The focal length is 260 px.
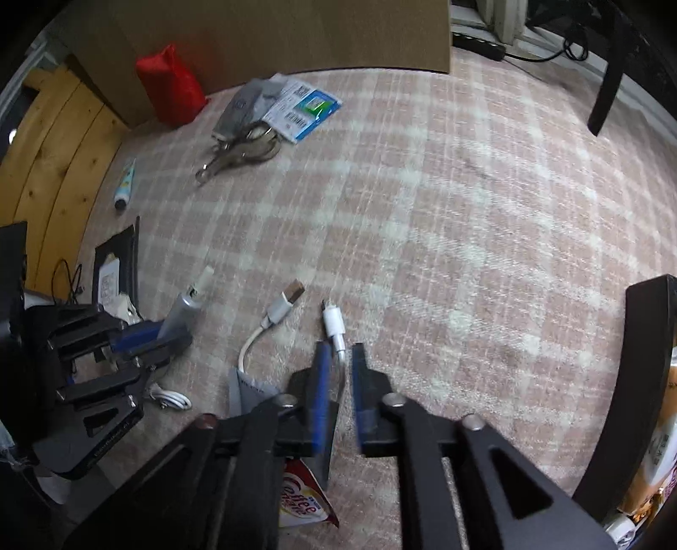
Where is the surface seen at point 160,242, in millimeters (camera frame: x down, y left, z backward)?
(-43, 197, -239)

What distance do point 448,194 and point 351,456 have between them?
196 mm

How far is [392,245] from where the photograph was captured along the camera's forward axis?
0.561ft

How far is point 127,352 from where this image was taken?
134 millimetres

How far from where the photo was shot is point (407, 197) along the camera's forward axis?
0.570 ft

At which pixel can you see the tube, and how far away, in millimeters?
(186, 305), 167 millimeters

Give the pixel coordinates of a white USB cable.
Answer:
(334, 322)

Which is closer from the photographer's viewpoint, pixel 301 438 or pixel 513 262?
pixel 301 438

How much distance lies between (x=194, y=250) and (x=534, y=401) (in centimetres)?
30.6

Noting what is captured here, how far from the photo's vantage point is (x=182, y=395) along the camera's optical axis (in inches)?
7.40

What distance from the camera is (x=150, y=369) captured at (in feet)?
0.458

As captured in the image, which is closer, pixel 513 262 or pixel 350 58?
pixel 513 262

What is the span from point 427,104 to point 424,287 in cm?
16.4

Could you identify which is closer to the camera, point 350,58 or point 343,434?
point 343,434

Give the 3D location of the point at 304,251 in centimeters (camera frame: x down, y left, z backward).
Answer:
(-2.1, 2.4, -18.7)

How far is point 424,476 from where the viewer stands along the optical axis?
45 millimetres

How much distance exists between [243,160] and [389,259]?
168 mm

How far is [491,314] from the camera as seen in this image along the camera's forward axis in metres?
0.146

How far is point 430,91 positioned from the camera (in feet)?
0.605
